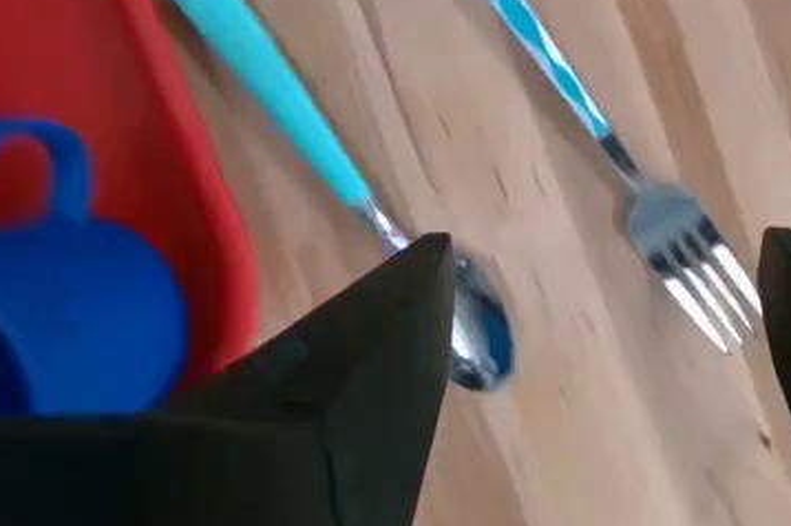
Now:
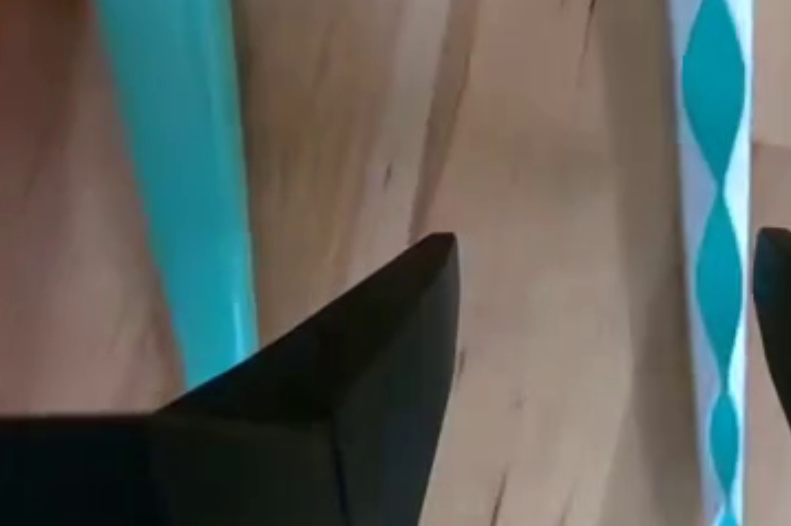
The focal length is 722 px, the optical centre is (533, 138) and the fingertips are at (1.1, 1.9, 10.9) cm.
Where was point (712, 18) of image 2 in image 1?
out of view
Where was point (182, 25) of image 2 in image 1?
[253, 45]
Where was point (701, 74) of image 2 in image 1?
out of view
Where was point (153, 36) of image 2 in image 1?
[246, 56]
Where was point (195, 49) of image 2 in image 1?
[263, 52]
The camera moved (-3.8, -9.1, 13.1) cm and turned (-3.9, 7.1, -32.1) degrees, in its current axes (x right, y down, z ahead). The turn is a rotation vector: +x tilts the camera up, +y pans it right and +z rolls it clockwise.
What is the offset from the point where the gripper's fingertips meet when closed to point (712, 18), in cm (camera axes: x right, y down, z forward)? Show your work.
Same point in image 1: out of view, so can't triangulate
Depth by eye ≈ 11.7 cm
Right of the camera = (x - centre x) × depth / focal length = (712 - 533) × 11.7 / 722 = 2.9 cm
Down from the camera = (y - centre y) × depth / focal length = (18 - 138) × 11.7 / 722 = -1.9 cm
Offset = (right, down, depth) - fingertips = (2.9, -1.9, 11.7) - (1.1, 1.9, 10.9) = (1.8, -3.8, 0.8) cm
Would the fingertips close on that exact spot? no
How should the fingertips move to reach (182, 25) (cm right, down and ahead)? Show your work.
Same point in image 1: (253, 45)
Lens distortion: small
Corrected for the turn = (253, 45) rotated by (3.9, -7.1, 32.1) degrees = (258, -180)
Disparity in y = -180 - 25 = -205 px
Pixels from centre = -180 - 138 = -318 px
Depth = (focal length × move down - pixels from centre × move ahead) / disparity = (722 × (-9.1) - (-318) × 13.1) / (-205) = (-6570.2 - (-4165.8)) / (-205) = -2404.4 / (-205) = 11.7 cm
Right of the camera = (x - centre x) × depth / focal length = (182 - 533) × 11.7 / 722 = -5.7 cm
Down from the camera = (y - centre y) × depth / focal length = (25 - 138) × 11.7 / 722 = -1.8 cm
Offset = (right, down, depth) - fingertips = (-5.7, -1.8, 11.7) - (1.1, 1.9, 10.9) = (-6.8, -3.7, 0.8) cm
Would the fingertips close on that exact spot? no
